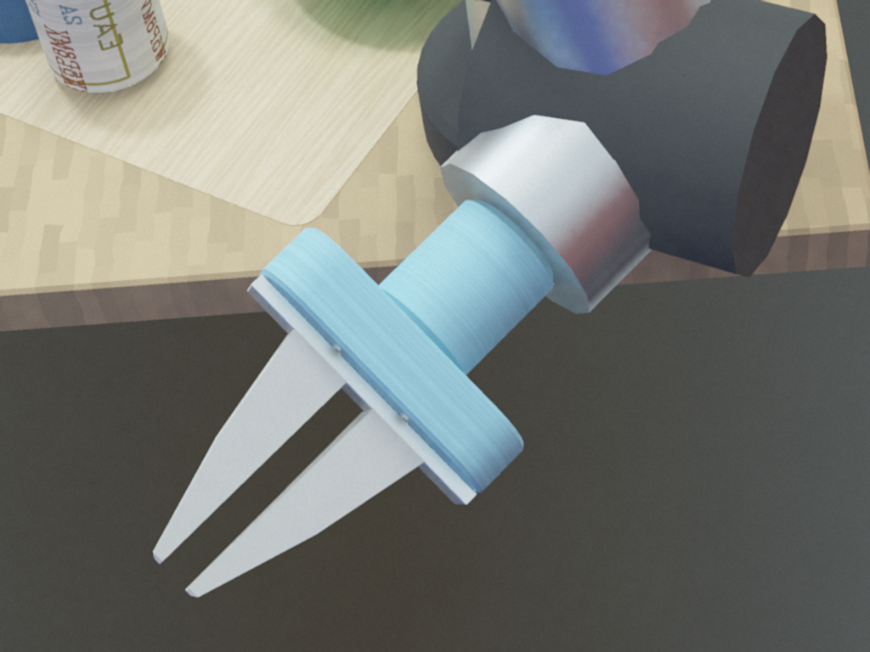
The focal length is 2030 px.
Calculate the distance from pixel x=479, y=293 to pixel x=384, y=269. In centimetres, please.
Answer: 19.6 centimetres
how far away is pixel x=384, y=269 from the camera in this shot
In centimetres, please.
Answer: 91.3 centimetres
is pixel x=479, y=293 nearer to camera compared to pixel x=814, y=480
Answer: yes
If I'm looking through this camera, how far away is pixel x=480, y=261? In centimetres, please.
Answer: 72.2 centimetres
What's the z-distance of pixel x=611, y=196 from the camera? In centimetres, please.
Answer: 71.8 centimetres
